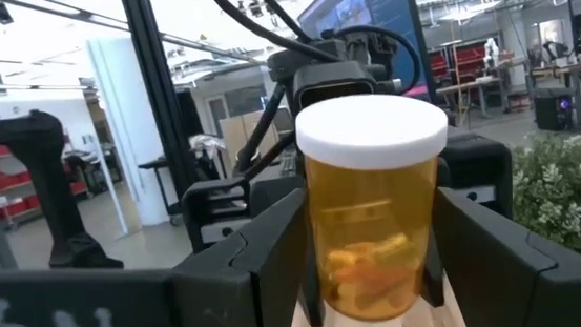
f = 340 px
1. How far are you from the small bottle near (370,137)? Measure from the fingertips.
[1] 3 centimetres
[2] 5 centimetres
1
